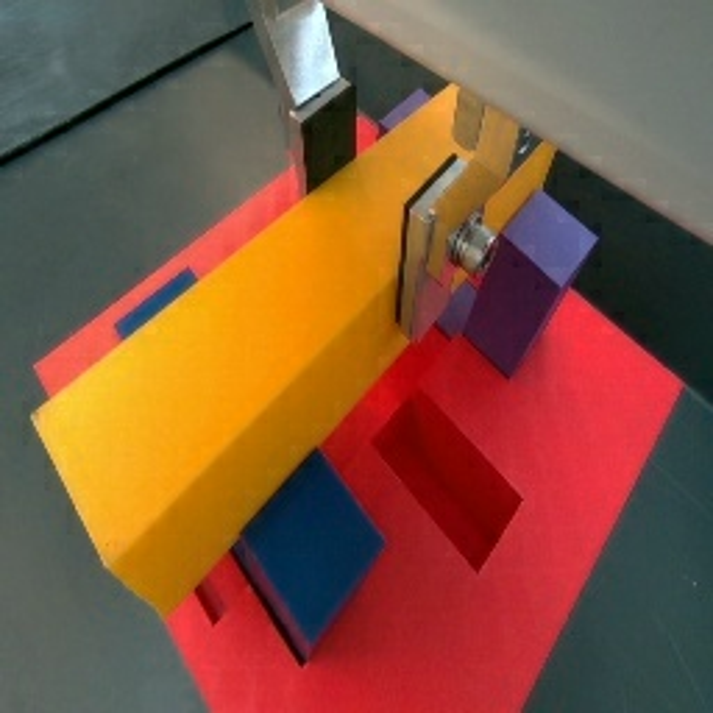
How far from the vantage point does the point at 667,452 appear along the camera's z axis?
0.259 m

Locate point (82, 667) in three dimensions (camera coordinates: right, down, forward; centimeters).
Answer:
(-12.6, 11.0, 20.4)

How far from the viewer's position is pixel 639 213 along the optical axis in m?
0.261

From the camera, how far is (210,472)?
0.314ft

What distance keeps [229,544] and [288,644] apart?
0.061 meters

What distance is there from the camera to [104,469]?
0.302 ft

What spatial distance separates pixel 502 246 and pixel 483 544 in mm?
116

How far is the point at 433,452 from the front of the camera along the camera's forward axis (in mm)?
229

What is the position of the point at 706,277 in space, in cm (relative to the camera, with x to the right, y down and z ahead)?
(20.6, -3.4, 24.9)

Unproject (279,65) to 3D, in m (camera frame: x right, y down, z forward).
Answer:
(-0.019, -0.060, 0.119)

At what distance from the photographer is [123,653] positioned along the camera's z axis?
8.13 inches

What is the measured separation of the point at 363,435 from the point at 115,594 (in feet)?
0.457

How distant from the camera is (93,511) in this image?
0.088 metres

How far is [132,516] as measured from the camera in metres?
0.088

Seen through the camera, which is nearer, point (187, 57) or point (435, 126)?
point (435, 126)

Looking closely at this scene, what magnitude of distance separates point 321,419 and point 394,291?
0.115 ft

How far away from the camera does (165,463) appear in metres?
0.094

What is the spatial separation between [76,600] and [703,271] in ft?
1.200

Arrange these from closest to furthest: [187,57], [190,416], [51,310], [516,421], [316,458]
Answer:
[190,416] → [316,458] → [516,421] → [51,310] → [187,57]

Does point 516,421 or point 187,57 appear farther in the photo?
point 187,57

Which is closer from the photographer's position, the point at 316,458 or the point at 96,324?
the point at 316,458

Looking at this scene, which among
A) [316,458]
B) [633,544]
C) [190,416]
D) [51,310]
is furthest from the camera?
[51,310]

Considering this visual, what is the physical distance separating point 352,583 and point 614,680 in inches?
6.64
